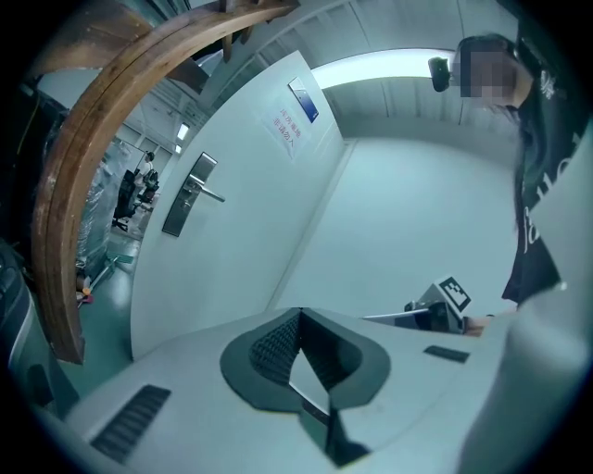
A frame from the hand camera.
**How far is it from point column 336, row 130 over to point column 197, row 165 (cm)?**
Approx. 107.0 cm

**Which is closer: point column 251, row 311, point column 400, row 223?**
Point column 400, row 223

**Please report the distance between the lens and point column 335, row 273. [cm]**
Approx. 90.2 cm

**how far away is point column 222, row 173 from point column 251, row 311
[cm]**
Approx. 91.2 cm

**Point column 197, row 165 or point column 283, row 235: which one is nearer the camera?**
Point column 197, row 165

**Which of point column 222, row 173 and point column 336, row 130 is at the front, depth-wise?**
Point column 222, row 173

